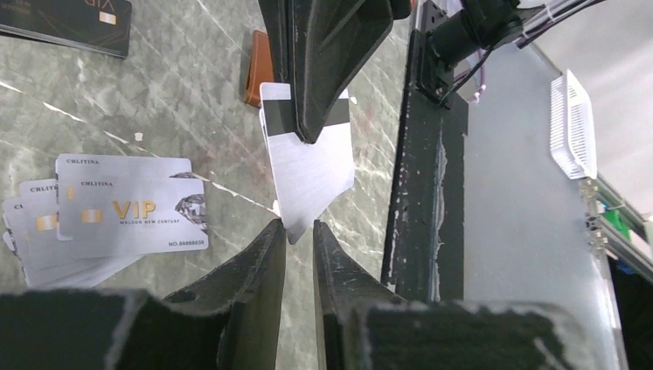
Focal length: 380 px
1. For this photo, is the surface at [591, 236] or the surface at [30, 95] closer to the camera?
A. the surface at [30, 95]
B. the surface at [591, 236]
A
2. ok so the surface at [322, 252] and the surface at [301, 205], which one is further away from the camera in this shot
A. the surface at [301, 205]
B. the surface at [322, 252]
A
3. Given the surface at [575, 21] and the surface at [14, 284], return the one closer to the camera.
A. the surface at [14, 284]
B. the surface at [575, 21]
A
4. What's the depth of the surface at [503, 231] in this frame?
A. 548 mm
B. 329 mm
A
